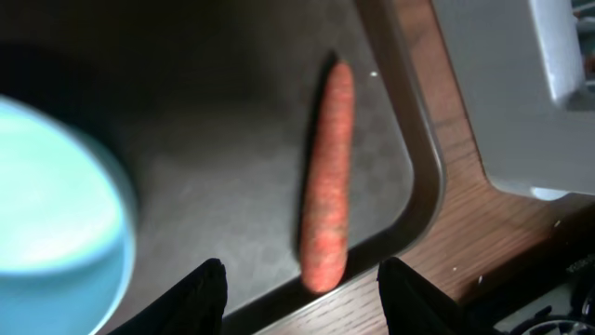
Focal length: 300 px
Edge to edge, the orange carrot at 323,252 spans 0.02 meters.
